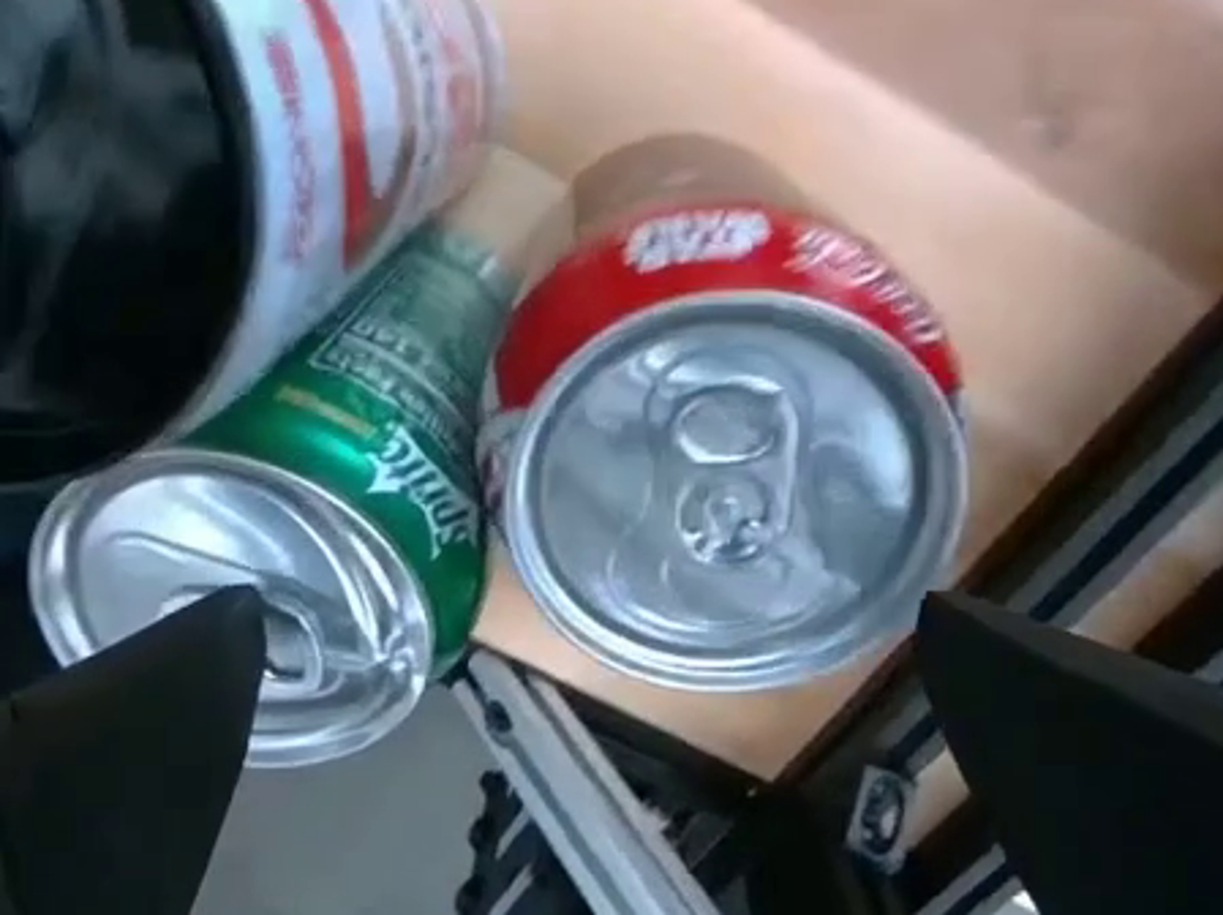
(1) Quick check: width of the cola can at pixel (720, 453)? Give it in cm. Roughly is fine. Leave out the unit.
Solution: 6
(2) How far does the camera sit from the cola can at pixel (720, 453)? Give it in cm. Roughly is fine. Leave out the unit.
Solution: 11
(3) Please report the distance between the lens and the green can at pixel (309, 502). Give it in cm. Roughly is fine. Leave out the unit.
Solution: 12
